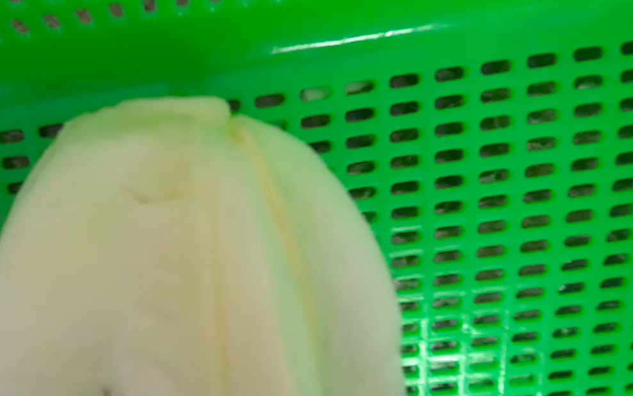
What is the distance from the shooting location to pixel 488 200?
0.474 ft

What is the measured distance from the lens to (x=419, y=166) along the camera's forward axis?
0.13 m

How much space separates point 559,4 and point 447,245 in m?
0.06

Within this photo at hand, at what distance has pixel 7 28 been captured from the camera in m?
0.09

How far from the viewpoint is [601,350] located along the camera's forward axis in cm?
16.4

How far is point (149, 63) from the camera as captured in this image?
0.347ft

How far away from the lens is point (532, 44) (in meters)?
0.14

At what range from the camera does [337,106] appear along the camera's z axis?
12.3 cm

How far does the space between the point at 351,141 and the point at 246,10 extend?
44mm

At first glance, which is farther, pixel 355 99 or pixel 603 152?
pixel 603 152

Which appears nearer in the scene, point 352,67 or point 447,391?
point 352,67

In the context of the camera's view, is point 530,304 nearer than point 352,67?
No

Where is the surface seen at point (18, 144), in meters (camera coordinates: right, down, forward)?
(-0.078, -0.014, 0.099)

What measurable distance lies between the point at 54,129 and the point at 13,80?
1.5 cm

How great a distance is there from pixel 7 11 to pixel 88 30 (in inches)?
0.70

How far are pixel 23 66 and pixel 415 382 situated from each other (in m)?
0.14

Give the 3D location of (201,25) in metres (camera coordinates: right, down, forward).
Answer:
(-0.028, -0.039, 0.105)

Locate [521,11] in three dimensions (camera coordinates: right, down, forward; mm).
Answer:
(47, -43, 132)

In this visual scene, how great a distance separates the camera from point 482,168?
0.14 meters

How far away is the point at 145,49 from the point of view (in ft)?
0.34
